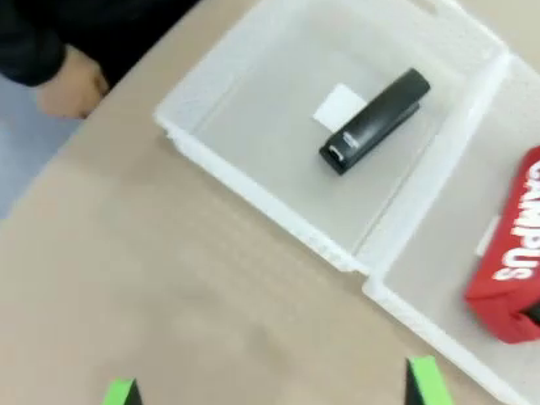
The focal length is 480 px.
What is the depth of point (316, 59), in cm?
45.8
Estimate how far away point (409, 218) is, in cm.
35.7
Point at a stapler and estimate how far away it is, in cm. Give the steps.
Location: (372, 121)
Edge pixels: (364, 107), (389, 135)
Size in pixels = sqrt((389 - 364)**2 + (135 - 107)**2) = 38 px
Real size ~ 3.4 cm
Depth = focal length * real size / size in pixels = 480 * 3.4 / 38 = 42.9 cm
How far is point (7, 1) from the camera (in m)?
0.399
